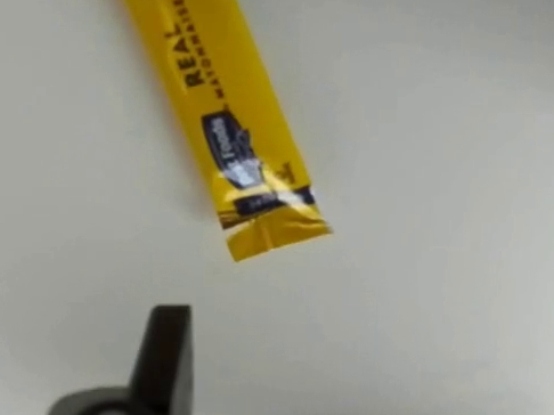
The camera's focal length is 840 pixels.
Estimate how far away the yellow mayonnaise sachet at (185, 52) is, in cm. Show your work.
Physical size ≈ 2.5 cm
Endpoints: (152, 66), (248, 29)
Apparent size = sqrt((248 - 152)^2 + (66 - 29)^2) = 103 px
Depth = focal length * physical size / apparent size = 840 * 2.5 / 103 = 20.4 cm
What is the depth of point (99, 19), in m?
0.21
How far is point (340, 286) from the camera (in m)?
0.25
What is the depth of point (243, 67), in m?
0.20
